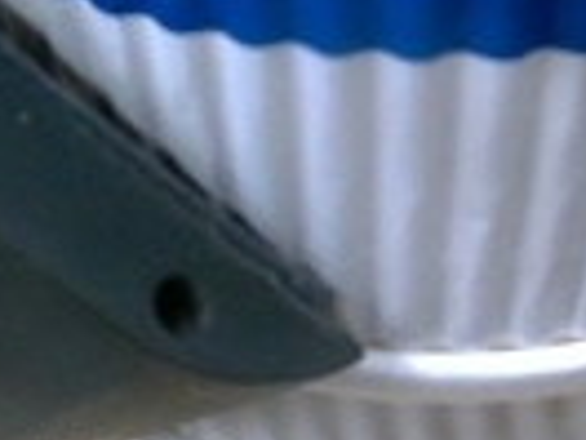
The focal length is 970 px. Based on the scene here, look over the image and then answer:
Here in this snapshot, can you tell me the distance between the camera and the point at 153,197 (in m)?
0.050

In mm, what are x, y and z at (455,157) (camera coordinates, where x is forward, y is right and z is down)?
(57, 10, -4)

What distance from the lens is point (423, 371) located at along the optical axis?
55 mm

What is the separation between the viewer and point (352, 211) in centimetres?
6.0

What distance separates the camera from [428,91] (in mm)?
54

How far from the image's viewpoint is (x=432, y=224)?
0.060 meters

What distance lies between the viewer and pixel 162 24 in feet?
0.179

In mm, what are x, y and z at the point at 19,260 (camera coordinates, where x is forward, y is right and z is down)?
(47, -13, 2)

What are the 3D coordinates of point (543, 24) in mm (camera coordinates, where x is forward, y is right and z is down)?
(42, 11, -9)

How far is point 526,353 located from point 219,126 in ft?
0.074

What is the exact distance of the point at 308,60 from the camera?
5.3cm

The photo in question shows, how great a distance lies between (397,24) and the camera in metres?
0.052

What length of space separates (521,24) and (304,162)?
0.059 ft

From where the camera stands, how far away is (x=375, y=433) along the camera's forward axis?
6.1cm
